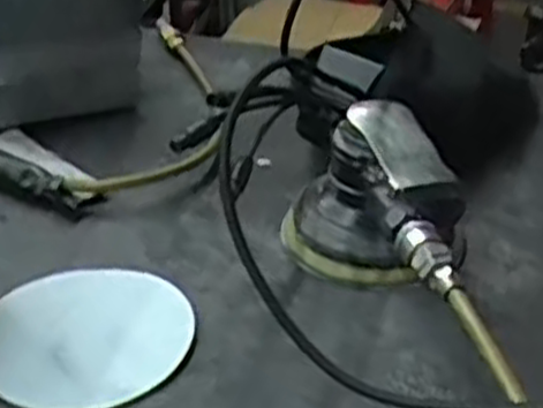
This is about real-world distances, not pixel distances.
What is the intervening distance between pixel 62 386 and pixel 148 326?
0.059m

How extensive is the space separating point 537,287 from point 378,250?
0.106 m

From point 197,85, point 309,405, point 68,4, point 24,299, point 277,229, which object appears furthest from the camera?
point 197,85

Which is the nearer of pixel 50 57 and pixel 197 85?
pixel 50 57

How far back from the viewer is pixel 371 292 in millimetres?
549

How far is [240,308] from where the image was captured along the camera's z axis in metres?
0.523

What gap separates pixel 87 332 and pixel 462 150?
42.0cm

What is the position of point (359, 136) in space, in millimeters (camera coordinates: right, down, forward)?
(53, -41, 541)

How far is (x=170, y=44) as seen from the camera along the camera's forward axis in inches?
34.01

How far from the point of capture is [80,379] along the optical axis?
1.583 feet

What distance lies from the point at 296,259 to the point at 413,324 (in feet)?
0.314

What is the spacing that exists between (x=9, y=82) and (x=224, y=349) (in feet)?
0.992

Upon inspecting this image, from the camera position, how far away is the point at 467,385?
47.9 centimetres

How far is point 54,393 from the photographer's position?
1.559 ft

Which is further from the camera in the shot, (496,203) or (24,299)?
(496,203)

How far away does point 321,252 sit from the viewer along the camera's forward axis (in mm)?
561

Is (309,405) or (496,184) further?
(496,184)

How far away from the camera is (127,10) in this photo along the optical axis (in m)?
0.698

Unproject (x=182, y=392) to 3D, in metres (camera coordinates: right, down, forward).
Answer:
(-0.046, 0.099, 0.475)

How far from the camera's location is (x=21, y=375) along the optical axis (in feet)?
1.591

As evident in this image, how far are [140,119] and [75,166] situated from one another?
10.4 cm

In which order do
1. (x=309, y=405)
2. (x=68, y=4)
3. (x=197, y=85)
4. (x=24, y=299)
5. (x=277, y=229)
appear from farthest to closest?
(x=197, y=85)
(x=68, y=4)
(x=277, y=229)
(x=24, y=299)
(x=309, y=405)

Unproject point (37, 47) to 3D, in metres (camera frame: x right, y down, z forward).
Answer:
(-0.175, -0.117, 0.675)
